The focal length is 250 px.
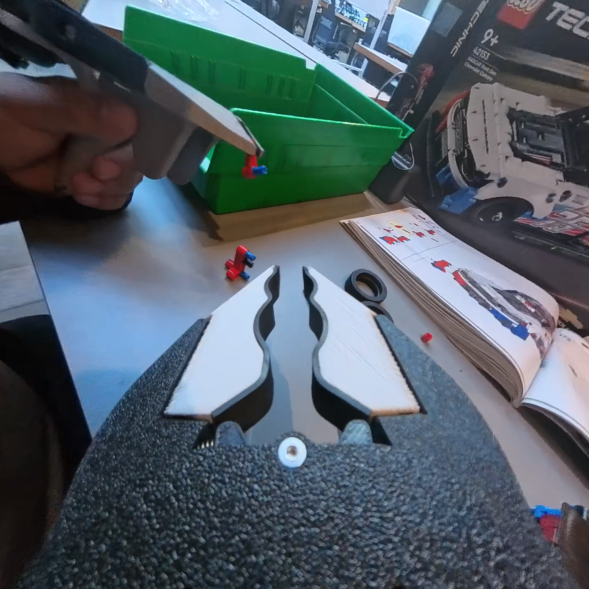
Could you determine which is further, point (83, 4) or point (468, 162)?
point (468, 162)

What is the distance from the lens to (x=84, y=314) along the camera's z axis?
16.1 centimetres

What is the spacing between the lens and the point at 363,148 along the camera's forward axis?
30.3cm

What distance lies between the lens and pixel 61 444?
212 mm

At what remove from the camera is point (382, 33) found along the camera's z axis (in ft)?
10.722

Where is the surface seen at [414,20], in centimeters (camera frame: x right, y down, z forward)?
(153.1, -350.7, 315.8)

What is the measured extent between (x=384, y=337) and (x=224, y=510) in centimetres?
6.6

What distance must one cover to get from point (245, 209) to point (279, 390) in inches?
7.82

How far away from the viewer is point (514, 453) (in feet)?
0.671

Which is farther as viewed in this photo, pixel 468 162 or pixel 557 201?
pixel 468 162

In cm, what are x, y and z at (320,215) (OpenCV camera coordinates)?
(3.4, -10.4, 32.5)

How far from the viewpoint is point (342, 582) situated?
0.037 metres

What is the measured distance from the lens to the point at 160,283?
19.2 cm

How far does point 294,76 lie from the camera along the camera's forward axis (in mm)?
388

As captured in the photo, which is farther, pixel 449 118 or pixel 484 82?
pixel 449 118

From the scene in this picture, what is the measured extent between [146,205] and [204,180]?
0.067 metres

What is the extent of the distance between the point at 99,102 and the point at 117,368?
154 mm

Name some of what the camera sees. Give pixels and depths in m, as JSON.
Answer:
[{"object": "open instruction booklet", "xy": [452, 286], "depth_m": 0.282}, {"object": "tiny red stud", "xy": [425, 337], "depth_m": 0.244}, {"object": "blue pin", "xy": [263, 170], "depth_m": 0.161}, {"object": "green bin", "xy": [306, 153], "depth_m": 0.254}, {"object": "grey table", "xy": [133, 280], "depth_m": 0.186}]
